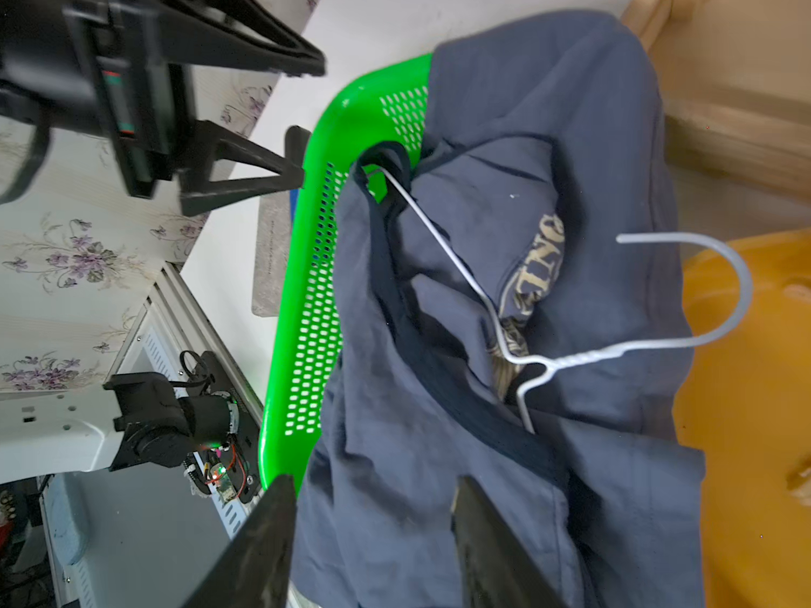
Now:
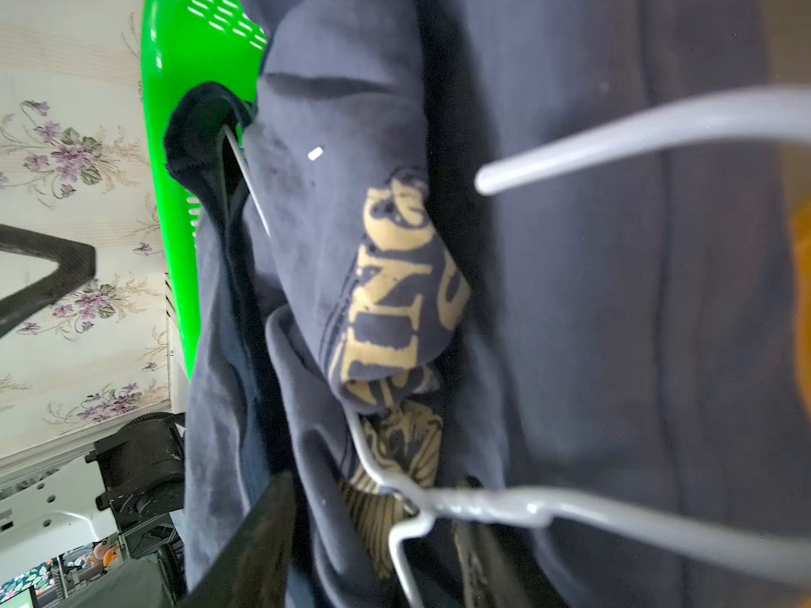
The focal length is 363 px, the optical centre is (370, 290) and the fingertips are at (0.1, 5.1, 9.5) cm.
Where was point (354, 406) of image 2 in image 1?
[506, 310]
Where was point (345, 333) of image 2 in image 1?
[521, 268]
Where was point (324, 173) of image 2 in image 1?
[516, 204]
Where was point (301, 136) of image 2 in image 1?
[498, 187]
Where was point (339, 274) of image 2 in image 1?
[523, 243]
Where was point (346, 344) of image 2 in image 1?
[521, 273]
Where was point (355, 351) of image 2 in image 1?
[525, 276]
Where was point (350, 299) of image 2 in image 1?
[528, 254]
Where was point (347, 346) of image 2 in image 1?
[521, 274]
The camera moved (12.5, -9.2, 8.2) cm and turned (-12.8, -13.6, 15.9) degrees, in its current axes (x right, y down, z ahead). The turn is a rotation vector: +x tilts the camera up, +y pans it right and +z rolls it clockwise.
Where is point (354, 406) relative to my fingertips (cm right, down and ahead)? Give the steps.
In image 1: (506, 310)
Lens distortion: small
With the camera's turn undone = (506, 310) rotated by (12.8, 13.6, -15.9) degrees = (609, 168)
Disparity in x = 609 - 354 = 255 px
Pixels from centre = 609 - 370 = 239 px
Depth = (focal length * move right - pixels from centre * move ahead) / disparity = (363 * 12.5 - 239 * 8.2) / 255 = (4537.5 - 1959.8) / 255 = 2577.7 / 255 = 10.1 cm
Right of the camera ~ -0.4 cm
Down from the camera ~ 3.0 cm
From the fingertips = (right, down, depth) - fingertips = (-0.4, 3.0, 10.1) - (0.1, 5.1, 9.5) = (-0.5, -2.1, 0.6) cm
Between the fingers? maybe
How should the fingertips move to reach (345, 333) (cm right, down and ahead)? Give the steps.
In image 1: (521, 268)
Lens distortion: small
With the camera's turn undone = (521, 268) rotated by (12.8, 13.6, -15.9) degrees = (620, 112)
Disparity in x = 620 - 345 = 275 px
Pixels from centre = 620 - 370 = 250 px
Depth = (focal length * move right - pixels from centre * move ahead) / disparity = (363 * 12.5 - 250 * 8.2) / 275 = (4537.5 - 2050) / 275 = 2487.5 / 275 = 9.0 cm
Right of the camera = (x - centre x) * depth / focal length = (345 - 370) * 9.0 / 363 = -0.6 cm
Down from the camera = (y - centre y) * depth / focal length = (333 - 290) * 9.0 / 363 = 1.1 cm
From the fingertips = (right, down, depth) - fingertips = (-0.6, 1.1, 9.0) - (0.1, 5.1, 9.5) = (-0.7, -4.0, -0.5) cm
Between the fingers? no
